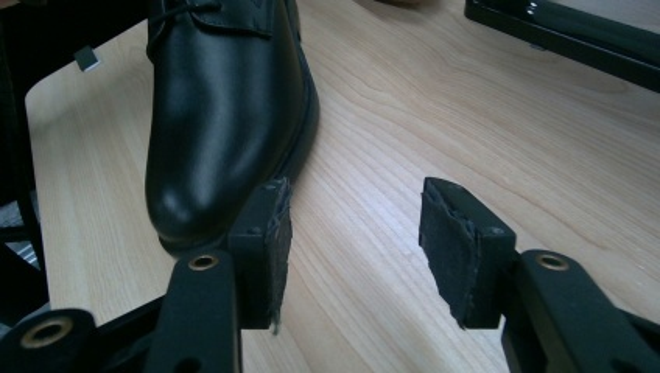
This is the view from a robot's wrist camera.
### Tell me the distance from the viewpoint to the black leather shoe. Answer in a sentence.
I'd say 0.193 m.

